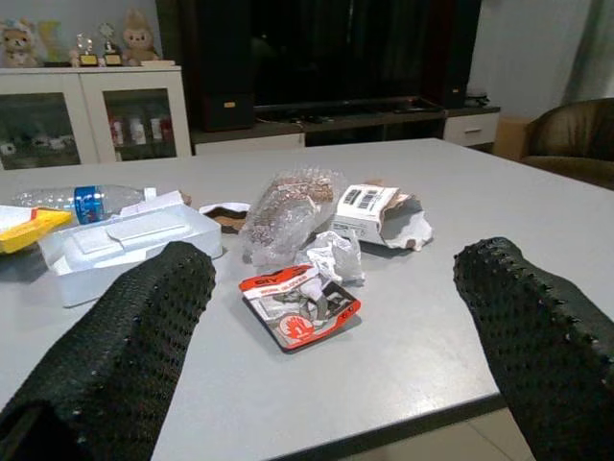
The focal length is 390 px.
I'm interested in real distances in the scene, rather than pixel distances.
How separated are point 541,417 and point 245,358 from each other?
20.9cm

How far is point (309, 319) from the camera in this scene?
0.281 metres

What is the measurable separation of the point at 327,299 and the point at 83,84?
4.685 ft

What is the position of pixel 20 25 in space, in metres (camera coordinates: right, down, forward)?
(-1.039, -0.730, 1.403)

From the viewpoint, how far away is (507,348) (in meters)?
0.081

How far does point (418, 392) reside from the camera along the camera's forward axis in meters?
0.232

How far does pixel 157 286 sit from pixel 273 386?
182mm

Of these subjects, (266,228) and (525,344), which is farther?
(266,228)

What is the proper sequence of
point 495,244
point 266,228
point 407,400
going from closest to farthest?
point 495,244 < point 407,400 < point 266,228

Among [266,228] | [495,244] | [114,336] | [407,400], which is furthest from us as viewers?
[266,228]

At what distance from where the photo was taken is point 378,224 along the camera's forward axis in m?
0.370

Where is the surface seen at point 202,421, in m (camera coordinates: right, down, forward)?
(-0.057, 0.105, 0.212)

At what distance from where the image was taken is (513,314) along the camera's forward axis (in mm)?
79

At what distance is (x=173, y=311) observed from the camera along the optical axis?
0.079 m

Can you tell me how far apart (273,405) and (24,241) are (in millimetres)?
275

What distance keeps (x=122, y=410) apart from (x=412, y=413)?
19.5cm

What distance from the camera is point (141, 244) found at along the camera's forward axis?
345mm

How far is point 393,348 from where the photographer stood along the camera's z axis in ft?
0.868

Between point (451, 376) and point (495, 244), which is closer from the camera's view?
point (495, 244)

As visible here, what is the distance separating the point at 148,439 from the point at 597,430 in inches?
2.92

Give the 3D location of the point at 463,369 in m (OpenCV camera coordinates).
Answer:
(0.100, 0.091, 0.249)

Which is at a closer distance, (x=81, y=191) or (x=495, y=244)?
(x=495, y=244)

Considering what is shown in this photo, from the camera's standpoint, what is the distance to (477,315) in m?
0.096
